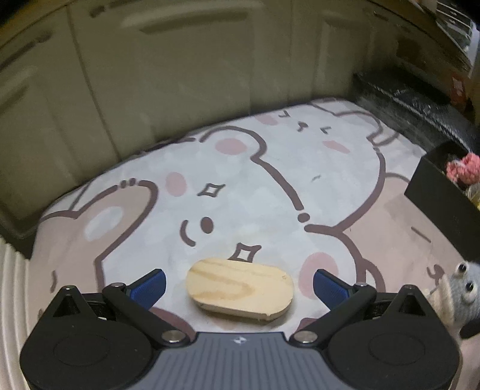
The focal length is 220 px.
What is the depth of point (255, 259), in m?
0.217
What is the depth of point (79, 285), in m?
0.207
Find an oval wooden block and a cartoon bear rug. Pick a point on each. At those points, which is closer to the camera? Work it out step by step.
Oval wooden block: at (240, 289), depth ≈ 17.7 cm
Cartoon bear rug: at (300, 168), depth ≈ 29.7 cm
Comparison: 17.7 < 29.7
Answer: oval wooden block
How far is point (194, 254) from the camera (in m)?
0.224
